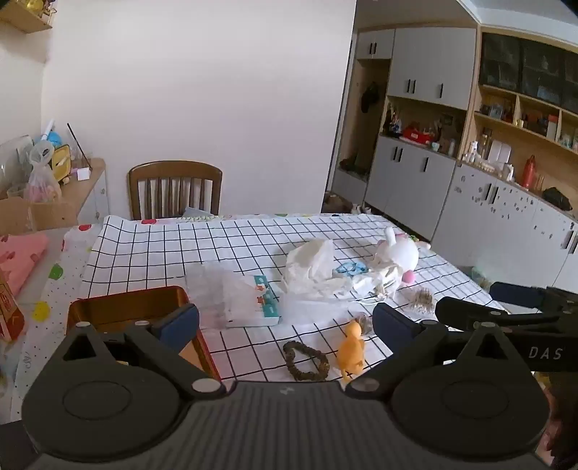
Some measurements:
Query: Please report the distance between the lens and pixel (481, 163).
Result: ~5.9 ft
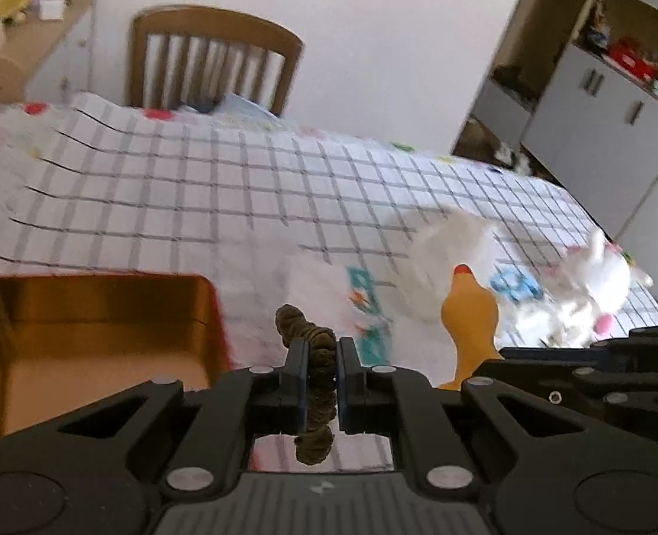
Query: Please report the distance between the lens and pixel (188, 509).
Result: ~0.2 ft
